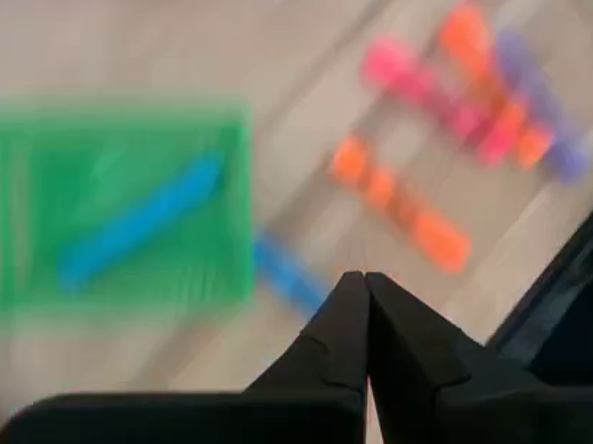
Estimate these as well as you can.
> If the blue marker located at (141, 222) were knocked directly away from the orange marker located at (398, 203), would it slide toward the left or right edge of the picture?
Left
> Putting the orange marker located at (398, 203) and the blue marker located at (141, 222) in a lunchbox without changing their sideways order in the image, on which side does the blue marker located at (141, 222) end up: left or right?
Left
